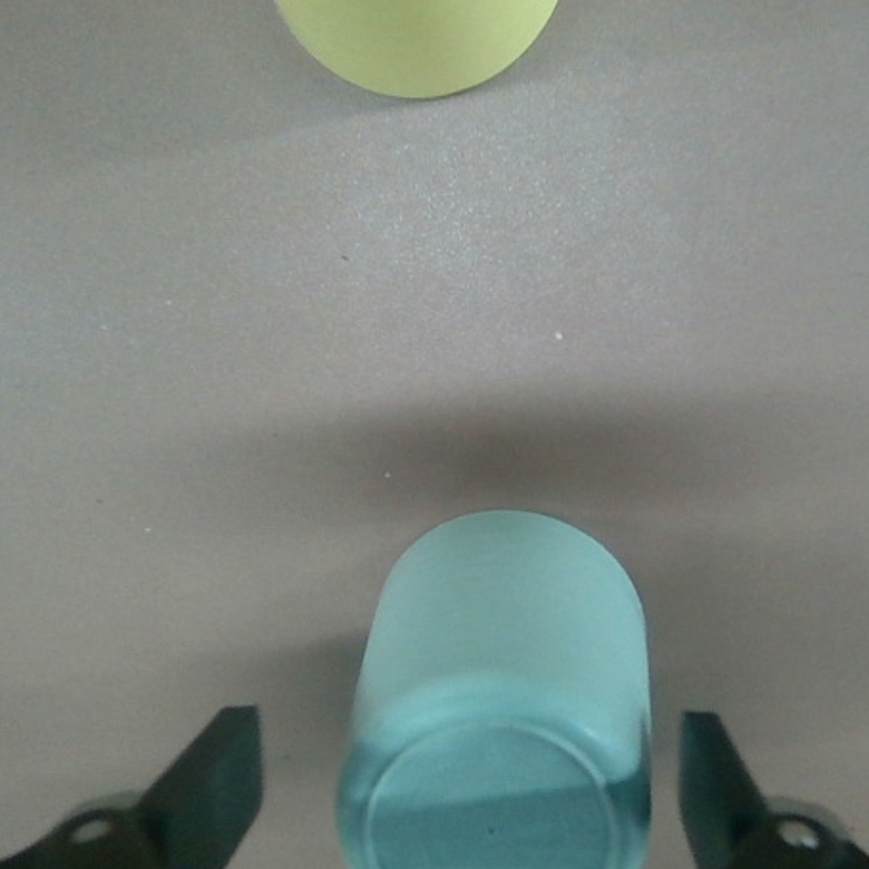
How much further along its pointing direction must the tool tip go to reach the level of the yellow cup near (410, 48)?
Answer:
1.2 centimeters or so.
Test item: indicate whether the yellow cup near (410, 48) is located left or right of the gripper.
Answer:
Pretty sure it's left.
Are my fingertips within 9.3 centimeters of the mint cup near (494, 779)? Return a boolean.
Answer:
true
